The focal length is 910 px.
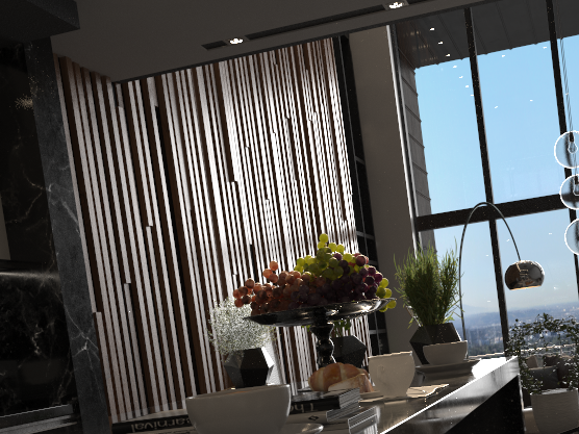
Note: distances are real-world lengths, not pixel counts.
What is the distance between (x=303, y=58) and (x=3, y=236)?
469 cm

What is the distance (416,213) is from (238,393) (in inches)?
375

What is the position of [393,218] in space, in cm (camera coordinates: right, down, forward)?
(114, 1, 1016)

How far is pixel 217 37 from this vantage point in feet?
14.1

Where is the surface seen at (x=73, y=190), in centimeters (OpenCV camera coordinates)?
(-88, -9, 393)

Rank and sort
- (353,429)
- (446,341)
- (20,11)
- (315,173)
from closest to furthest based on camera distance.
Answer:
(353,429), (446,341), (20,11), (315,173)

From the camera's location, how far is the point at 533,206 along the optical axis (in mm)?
9821

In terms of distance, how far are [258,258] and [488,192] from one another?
14.9ft

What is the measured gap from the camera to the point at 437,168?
10.3m

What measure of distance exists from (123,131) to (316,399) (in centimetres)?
375

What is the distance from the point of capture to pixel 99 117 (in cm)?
454

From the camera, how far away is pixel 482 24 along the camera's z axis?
10.3 metres

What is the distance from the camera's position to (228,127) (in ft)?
19.7

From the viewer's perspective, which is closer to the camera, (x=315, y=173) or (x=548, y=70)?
(x=315, y=173)

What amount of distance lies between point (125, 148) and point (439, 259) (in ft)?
20.0

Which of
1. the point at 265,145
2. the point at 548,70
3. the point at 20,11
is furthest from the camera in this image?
the point at 548,70

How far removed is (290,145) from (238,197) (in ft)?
4.46

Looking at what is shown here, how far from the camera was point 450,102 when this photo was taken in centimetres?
1034

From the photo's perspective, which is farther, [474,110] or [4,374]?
[474,110]

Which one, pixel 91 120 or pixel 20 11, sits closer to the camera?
pixel 20 11

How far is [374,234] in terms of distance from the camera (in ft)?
33.4

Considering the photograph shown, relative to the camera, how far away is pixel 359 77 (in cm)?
1042

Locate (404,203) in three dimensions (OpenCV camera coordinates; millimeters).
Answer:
(1256, -147, 10124)
